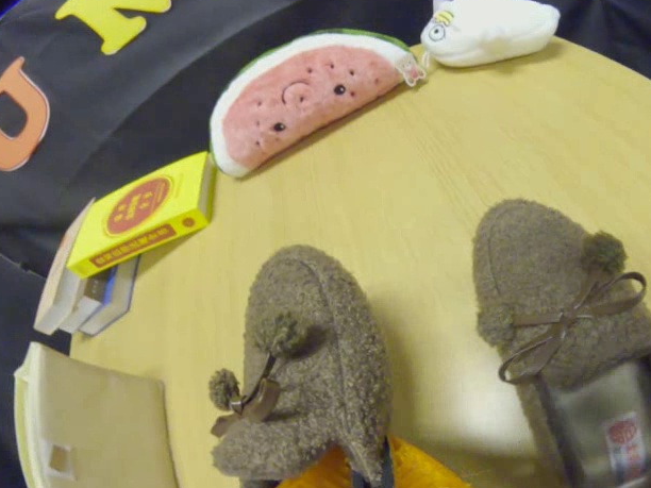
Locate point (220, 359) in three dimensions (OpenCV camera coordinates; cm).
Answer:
(-10.2, 11.9, 29.4)

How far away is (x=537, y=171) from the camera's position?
24.4 centimetres

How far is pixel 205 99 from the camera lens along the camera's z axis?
0.64m

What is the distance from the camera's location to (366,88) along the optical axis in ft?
1.29

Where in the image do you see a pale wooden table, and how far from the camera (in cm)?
(504,154), 27.4 cm

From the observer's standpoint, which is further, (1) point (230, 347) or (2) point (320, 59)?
(2) point (320, 59)

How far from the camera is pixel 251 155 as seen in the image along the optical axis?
44.2 cm

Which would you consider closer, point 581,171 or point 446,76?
point 581,171

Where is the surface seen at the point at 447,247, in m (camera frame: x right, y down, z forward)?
(0.091, 0.001, 0.246)

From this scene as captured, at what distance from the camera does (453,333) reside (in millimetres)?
201

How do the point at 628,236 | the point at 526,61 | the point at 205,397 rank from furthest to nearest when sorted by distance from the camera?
the point at 526,61 → the point at 205,397 → the point at 628,236

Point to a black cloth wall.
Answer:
[293, 17]

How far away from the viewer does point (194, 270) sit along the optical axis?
1.349 feet

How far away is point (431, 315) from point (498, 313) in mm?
72

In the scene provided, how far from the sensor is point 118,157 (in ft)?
2.27

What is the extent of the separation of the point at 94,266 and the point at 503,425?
0.57 meters

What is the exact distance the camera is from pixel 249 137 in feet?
1.37

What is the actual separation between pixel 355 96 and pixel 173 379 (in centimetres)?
43.3

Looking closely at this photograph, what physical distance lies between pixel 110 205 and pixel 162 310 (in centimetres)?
26.8
